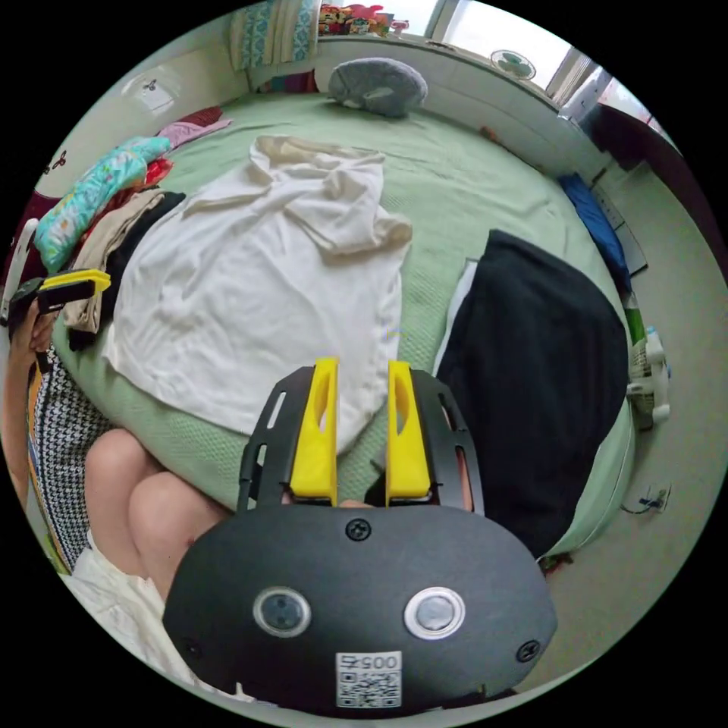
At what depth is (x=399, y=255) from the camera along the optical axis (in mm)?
269

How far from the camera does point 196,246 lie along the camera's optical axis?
0.241m

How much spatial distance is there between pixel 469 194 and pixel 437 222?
0.169 metres

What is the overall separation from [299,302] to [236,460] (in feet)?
0.654

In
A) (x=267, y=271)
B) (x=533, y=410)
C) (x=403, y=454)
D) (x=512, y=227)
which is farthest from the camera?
(x=512, y=227)

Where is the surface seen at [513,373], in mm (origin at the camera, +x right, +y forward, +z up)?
(122, 150, -4)

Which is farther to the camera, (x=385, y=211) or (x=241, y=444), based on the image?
(x=385, y=211)

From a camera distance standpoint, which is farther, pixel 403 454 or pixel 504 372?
pixel 504 372

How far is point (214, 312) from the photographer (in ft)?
0.756

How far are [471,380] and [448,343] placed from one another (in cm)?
5.7

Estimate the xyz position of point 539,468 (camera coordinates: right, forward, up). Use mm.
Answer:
(154, 137, -89)

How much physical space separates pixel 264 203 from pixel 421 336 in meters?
0.335

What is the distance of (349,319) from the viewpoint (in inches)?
9.45

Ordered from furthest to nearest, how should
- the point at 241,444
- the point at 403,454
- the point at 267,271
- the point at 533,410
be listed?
the point at 267,271
the point at 241,444
the point at 533,410
the point at 403,454

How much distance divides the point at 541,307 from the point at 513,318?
45 mm

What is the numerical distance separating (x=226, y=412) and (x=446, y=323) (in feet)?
0.945

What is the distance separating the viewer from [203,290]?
0.233m

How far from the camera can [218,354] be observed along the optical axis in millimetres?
222

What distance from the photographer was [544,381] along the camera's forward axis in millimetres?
147

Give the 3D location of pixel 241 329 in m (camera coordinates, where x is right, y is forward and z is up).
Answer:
(-0.153, 0.231, 0.047)

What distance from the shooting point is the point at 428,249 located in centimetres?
28.0

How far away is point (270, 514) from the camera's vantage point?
0.045 metres

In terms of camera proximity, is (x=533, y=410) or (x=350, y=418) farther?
(x=350, y=418)
